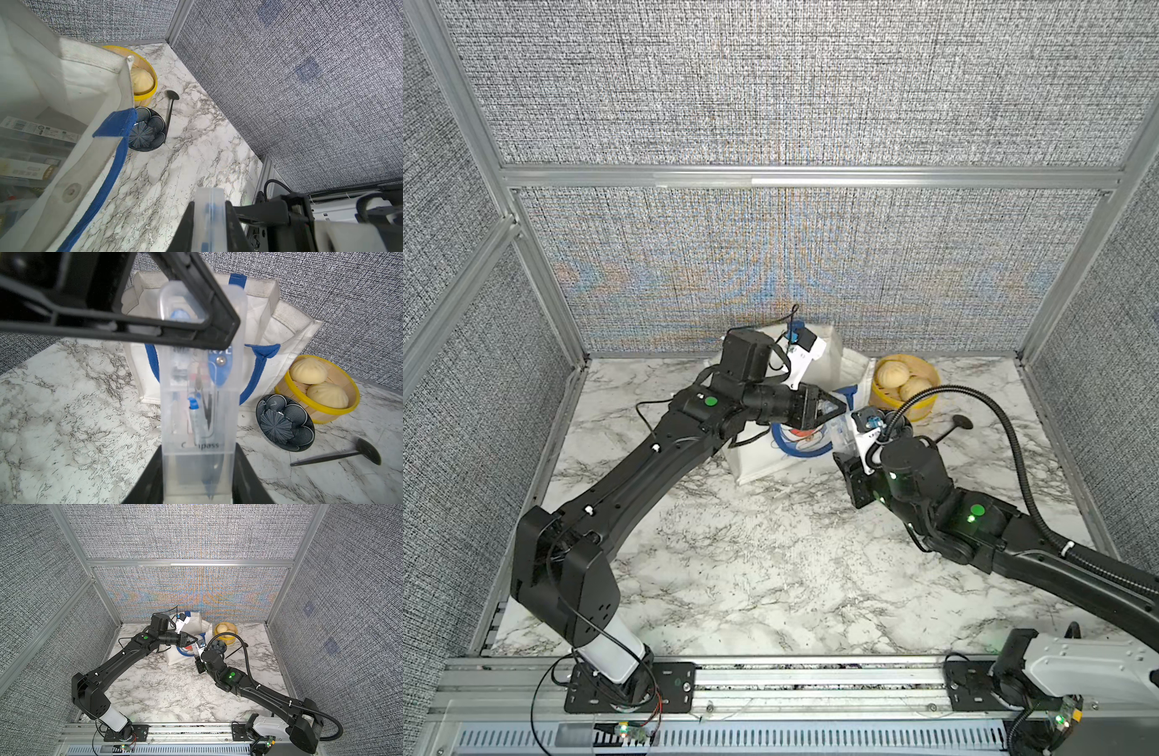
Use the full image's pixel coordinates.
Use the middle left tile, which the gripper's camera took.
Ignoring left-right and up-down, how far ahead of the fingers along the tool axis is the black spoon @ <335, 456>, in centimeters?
Around 14.1 centimeters to go.
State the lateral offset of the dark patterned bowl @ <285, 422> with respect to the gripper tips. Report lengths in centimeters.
My estimate is 20.9 centimeters right.
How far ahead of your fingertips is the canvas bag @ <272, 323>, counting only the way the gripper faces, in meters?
Approximately 0.213 meters.
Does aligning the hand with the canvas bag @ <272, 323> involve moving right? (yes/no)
yes
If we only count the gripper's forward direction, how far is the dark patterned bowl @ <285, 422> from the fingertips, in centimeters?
Approx. 19.0 centimeters.
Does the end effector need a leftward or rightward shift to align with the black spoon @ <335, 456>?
Right, as far as I can tell.
